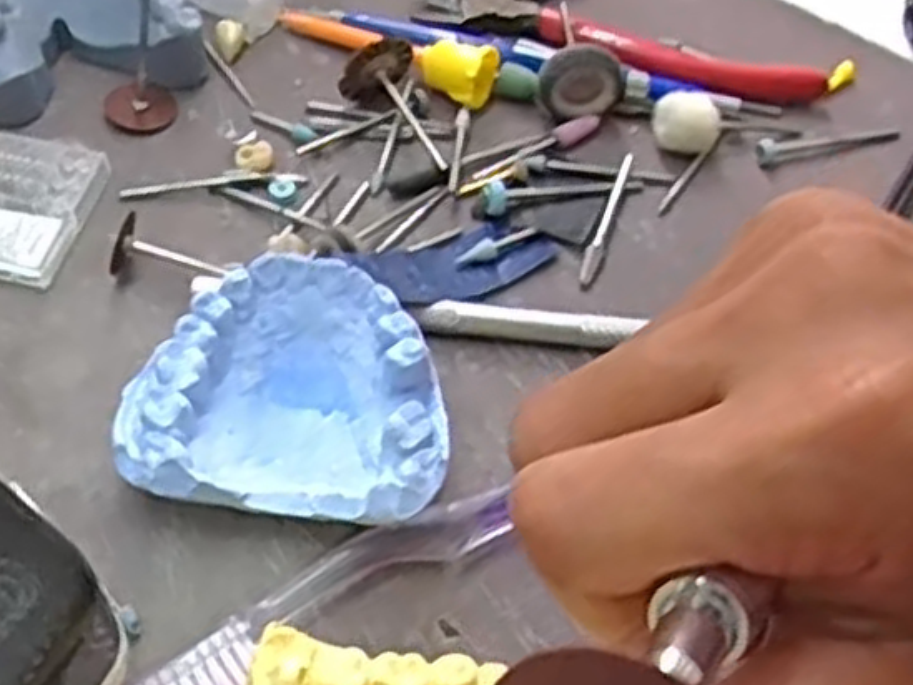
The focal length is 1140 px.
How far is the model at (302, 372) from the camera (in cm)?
25.5
